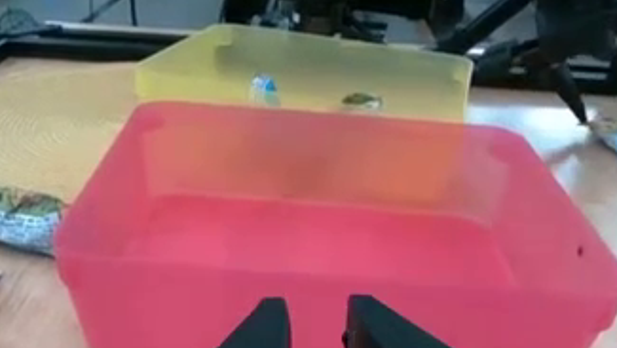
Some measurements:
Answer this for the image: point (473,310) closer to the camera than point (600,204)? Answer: yes
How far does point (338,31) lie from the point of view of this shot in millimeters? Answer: around 728 mm
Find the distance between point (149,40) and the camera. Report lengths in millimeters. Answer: around 790 mm
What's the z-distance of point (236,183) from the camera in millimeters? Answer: around 445 mm
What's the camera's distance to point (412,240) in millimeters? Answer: around 423 mm
